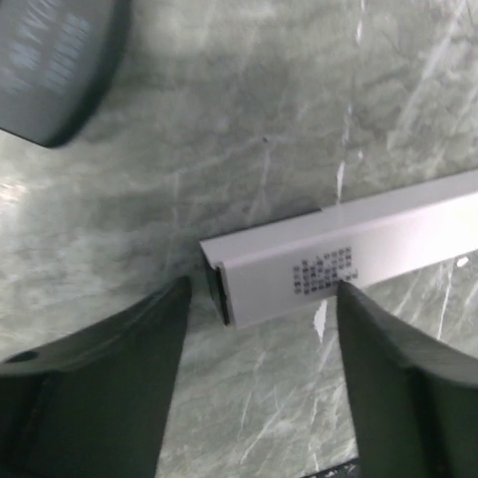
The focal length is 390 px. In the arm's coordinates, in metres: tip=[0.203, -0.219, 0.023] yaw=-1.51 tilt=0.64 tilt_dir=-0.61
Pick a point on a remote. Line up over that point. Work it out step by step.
Remote: at (41, 59)
Where the gripper would land: (262, 287)
Gap right in the picture ~ -0.057 m
Gap up in the picture ~ 0.078 m
Picture right, in the arm's axes = (cos(yaw), sin(yaw)) = (cos(-1.51), sin(-1.51)) = (0.061, -0.998)
Picture up, in the arm's axes = (-sin(yaw), cos(yaw)) = (0.998, 0.061)
Move = gap right * picture right + gap up * picture up = -0.057 * (0.061, -0.998) + 0.078 * (0.998, 0.061) = (0.074, 0.062) m
Goal = tip + move = (0.203, -0.219) + (0.074, 0.062) = (0.277, -0.157) m
Distance to move = sqrt(0.074**2 + 0.062**2) = 0.097 m
Lined up to begin with (within 0.02 m)? 0.097 >= 0.02, so no
